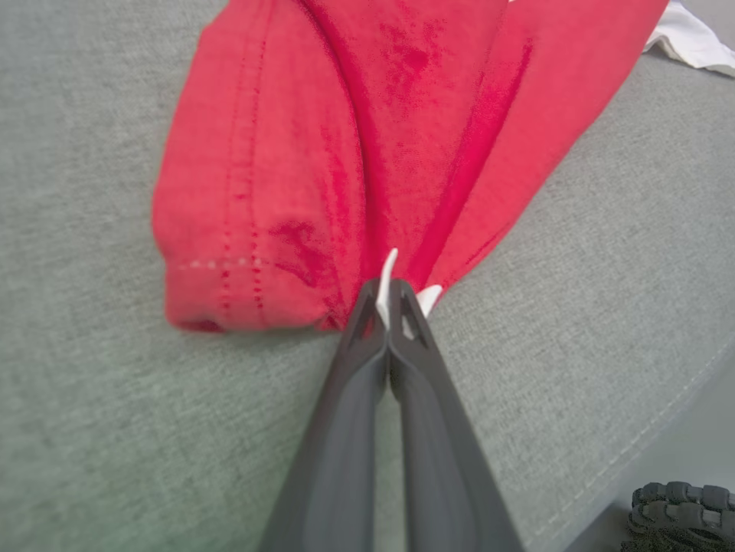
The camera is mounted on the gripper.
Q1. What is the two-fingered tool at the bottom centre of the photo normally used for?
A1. Gripping and holding objects

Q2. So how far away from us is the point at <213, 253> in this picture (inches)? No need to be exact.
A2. 3in.

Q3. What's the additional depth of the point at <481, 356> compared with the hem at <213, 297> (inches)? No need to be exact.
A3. 1in.

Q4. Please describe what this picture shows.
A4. A dark grey two-fingered gripper has its tips at the edge of a stitched red cloth item lying on a grey fabric surface, with a piece of white material at the upper right and a dark, ridged object at the lower right.

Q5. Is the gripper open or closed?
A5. The gripper is closed, or very nearly so, with its fingertips close together.

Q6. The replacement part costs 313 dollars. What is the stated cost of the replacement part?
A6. 313 dollars

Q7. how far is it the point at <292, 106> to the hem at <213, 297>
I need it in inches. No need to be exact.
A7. 2in.

